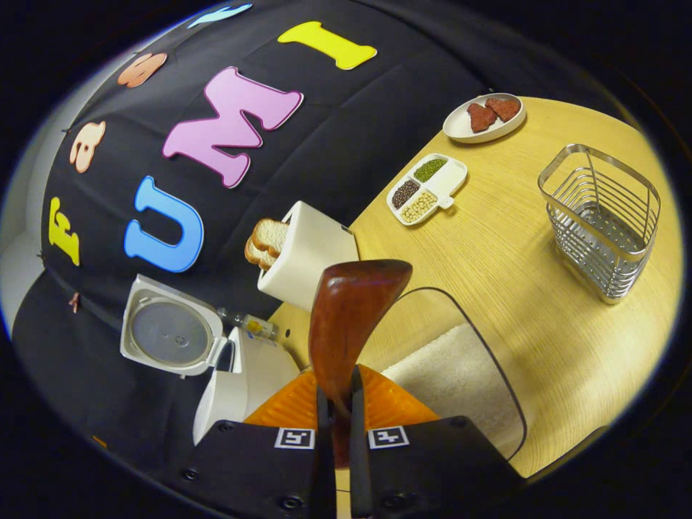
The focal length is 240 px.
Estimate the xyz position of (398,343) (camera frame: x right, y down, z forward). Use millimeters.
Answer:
(72, 126, 284)

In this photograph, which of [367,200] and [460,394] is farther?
[367,200]

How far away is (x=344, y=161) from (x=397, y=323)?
1.668 ft

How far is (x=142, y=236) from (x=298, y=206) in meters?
0.62

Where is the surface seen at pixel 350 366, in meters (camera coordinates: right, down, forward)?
(0.002, 0.054, 0.093)

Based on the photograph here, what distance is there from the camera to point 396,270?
0.286 ft

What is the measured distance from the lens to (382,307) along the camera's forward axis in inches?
3.36

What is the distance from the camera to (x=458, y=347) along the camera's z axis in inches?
8.31

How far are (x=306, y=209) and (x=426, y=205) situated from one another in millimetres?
236

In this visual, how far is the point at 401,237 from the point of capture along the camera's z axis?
1.342 feet

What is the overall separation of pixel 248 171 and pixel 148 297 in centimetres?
45.4

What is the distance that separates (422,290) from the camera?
1.013 ft

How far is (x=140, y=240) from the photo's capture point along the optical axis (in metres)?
0.56

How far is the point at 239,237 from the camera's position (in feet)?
2.18

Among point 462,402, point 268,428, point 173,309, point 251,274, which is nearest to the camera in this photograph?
point 268,428

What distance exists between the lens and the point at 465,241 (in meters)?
0.29

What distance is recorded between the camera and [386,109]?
0.52 metres

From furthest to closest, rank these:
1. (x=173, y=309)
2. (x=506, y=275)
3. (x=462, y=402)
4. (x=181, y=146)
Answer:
(x=181, y=146) → (x=173, y=309) → (x=506, y=275) → (x=462, y=402)

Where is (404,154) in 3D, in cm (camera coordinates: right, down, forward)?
(17.3, -35.0, 60.0)

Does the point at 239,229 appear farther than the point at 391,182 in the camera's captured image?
Yes

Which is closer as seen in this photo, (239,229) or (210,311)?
(210,311)

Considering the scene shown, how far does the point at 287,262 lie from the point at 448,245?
0.793ft

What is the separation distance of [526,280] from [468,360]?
0.372ft
